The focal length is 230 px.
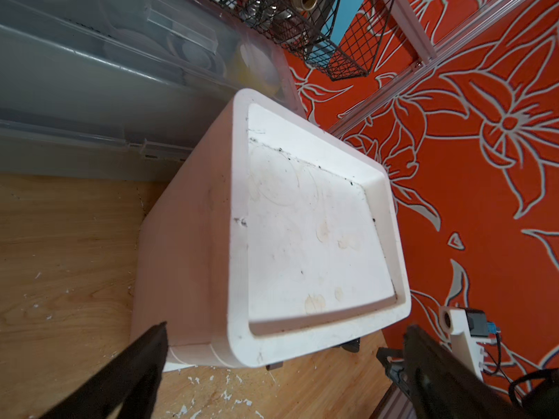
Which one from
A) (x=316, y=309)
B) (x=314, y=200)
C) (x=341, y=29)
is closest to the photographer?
(x=316, y=309)

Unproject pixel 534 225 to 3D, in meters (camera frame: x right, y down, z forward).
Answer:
(0.552, 0.031, 0.503)

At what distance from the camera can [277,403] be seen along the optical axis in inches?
16.00

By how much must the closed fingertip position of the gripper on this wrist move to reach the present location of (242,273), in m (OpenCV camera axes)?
(-0.025, -0.008, 0.062)

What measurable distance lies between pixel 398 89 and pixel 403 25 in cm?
21.4

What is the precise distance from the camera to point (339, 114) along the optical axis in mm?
769

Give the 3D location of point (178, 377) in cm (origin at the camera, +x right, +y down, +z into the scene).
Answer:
(-13.9, 21.6, 32.9)

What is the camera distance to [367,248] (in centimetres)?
30.2

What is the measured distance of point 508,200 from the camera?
53.2 cm

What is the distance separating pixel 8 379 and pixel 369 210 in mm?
444

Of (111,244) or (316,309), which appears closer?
(316,309)

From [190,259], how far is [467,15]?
2.617 feet

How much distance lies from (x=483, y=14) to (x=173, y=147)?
75.0 centimetres

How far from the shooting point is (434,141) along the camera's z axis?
25.06 inches

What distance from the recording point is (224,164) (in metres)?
0.185

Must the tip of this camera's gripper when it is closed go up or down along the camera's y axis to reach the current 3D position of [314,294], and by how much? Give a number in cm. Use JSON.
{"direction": "down", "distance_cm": 2.3}

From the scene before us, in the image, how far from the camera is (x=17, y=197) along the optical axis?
28.8 cm

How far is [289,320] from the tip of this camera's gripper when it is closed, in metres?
0.095

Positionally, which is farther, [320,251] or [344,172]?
[344,172]

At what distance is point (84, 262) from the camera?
12.12 inches

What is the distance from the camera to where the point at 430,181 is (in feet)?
2.112

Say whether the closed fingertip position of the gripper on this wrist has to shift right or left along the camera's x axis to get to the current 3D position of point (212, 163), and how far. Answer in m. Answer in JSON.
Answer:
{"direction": "left", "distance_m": 0.058}

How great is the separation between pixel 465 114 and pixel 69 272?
2.761 ft

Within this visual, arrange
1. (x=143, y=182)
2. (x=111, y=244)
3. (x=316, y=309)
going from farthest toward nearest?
(x=143, y=182)
(x=111, y=244)
(x=316, y=309)

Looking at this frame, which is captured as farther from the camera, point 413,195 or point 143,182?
point 413,195

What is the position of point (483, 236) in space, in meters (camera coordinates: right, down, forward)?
(0.494, 0.062, 0.565)

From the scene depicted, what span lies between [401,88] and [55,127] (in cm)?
78.1
